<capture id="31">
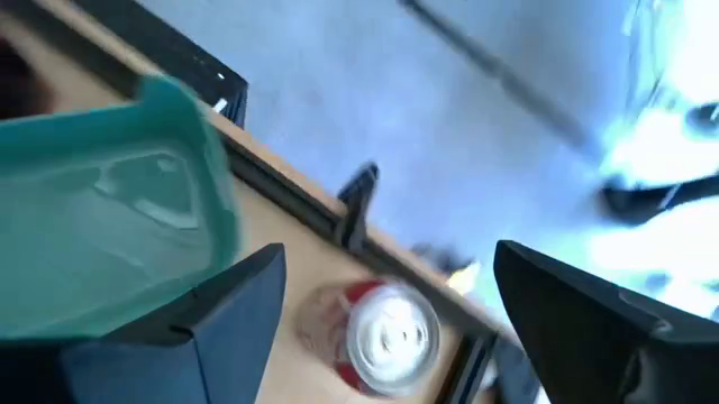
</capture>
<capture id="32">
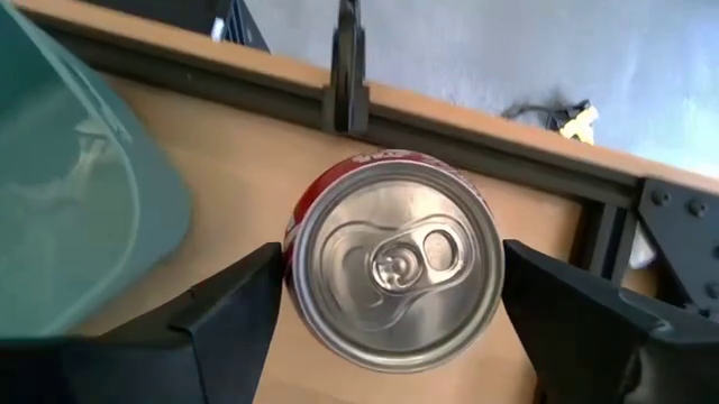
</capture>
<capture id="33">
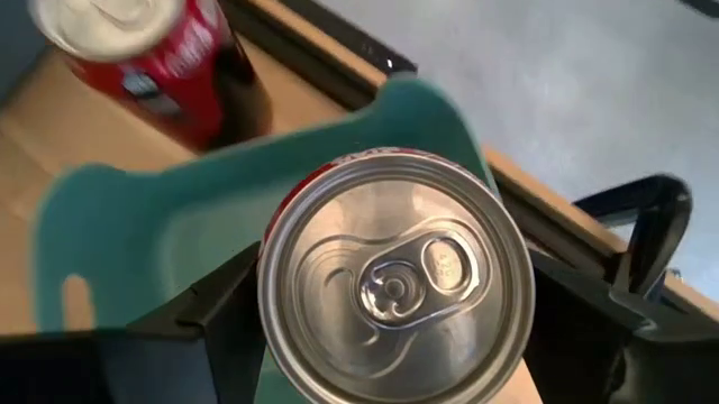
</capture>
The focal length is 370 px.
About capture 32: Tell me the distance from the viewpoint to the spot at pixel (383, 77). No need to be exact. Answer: approx. 42 in
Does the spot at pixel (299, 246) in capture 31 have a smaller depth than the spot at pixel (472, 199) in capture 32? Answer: no
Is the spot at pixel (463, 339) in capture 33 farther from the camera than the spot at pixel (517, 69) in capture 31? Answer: no
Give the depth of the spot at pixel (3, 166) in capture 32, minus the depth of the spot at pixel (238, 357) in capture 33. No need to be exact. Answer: 6 in
